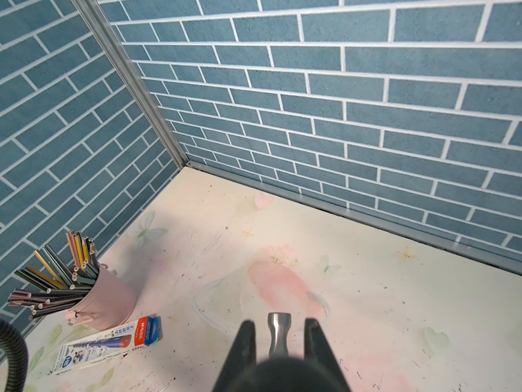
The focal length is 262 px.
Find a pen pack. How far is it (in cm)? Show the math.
Position in the image: (106, 345)
Opposite edges: (55, 362), (161, 325)
Apparent span = sqrt((161 - 55)^2 + (362 - 325)^2) = 112 px
True span ≈ 21.0 cm
Distance = focal length * true span / apparent span = 262 * 21.0 / 112 = 49.1 cm
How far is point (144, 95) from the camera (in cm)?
71.7
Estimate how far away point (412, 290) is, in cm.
45.8
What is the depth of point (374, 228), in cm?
55.0
